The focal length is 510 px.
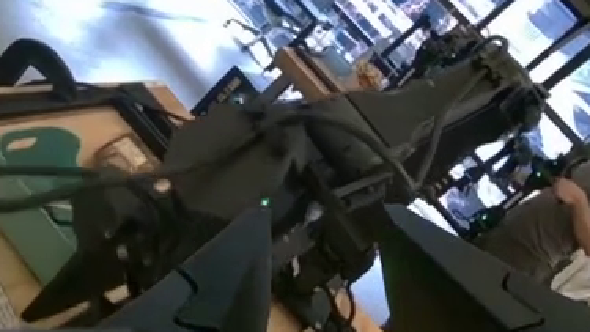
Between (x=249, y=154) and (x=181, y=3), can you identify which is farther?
(x=181, y=3)

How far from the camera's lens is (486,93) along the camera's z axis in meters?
0.437

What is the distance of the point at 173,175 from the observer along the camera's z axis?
271 mm

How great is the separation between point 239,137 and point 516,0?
4169mm

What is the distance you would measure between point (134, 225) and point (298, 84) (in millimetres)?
1665

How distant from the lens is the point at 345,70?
7.864 ft

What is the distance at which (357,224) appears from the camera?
64.7 centimetres

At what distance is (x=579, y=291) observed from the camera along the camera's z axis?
127.08 inches

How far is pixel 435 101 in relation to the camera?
0.408 meters

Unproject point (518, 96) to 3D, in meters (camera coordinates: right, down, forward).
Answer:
(0.201, -0.063, 0.459)

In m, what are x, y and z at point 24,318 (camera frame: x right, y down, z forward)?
(-0.192, 0.108, 0.362)

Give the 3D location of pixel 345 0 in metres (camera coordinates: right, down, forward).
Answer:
(0.404, -1.334, 4.053)

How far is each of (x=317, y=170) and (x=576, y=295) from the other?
349.0cm

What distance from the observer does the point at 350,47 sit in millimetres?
4062

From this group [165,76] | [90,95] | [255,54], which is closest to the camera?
[90,95]

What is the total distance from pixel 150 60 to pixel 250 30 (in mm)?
1361

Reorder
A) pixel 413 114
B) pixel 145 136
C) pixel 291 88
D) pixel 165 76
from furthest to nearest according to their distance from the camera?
pixel 165 76 > pixel 291 88 > pixel 145 136 > pixel 413 114

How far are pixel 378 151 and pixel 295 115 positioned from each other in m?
0.085

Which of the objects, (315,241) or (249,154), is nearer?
(249,154)

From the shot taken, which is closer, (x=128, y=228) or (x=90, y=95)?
(x=128, y=228)

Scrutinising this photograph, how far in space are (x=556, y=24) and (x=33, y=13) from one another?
11.664 feet

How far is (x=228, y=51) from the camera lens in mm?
4336

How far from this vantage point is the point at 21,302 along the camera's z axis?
0.408 m
